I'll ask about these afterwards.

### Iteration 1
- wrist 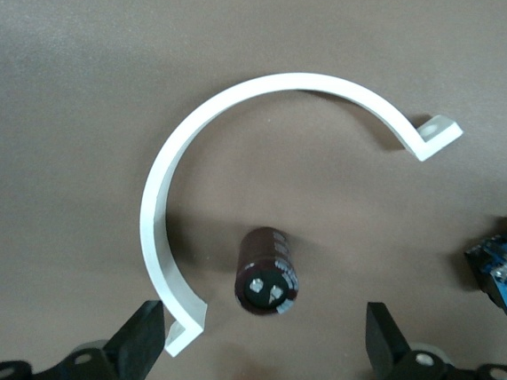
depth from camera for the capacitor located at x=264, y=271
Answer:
15.6 cm.

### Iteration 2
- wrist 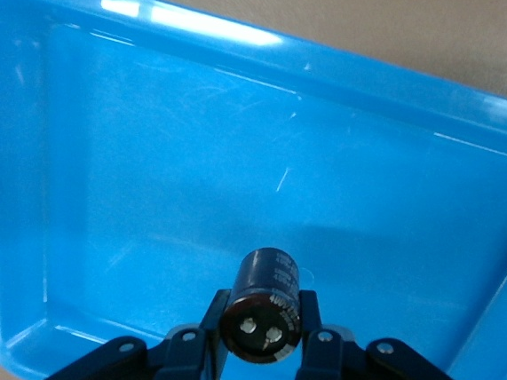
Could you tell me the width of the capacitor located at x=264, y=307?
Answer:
2.8 cm.

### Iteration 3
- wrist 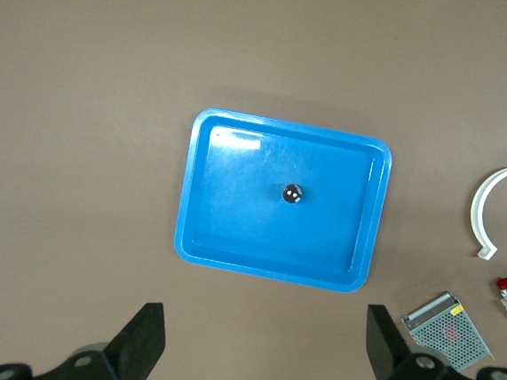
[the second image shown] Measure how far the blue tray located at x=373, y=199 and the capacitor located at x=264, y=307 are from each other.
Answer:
9.9 cm.
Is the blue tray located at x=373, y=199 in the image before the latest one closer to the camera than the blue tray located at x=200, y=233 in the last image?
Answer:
Yes.
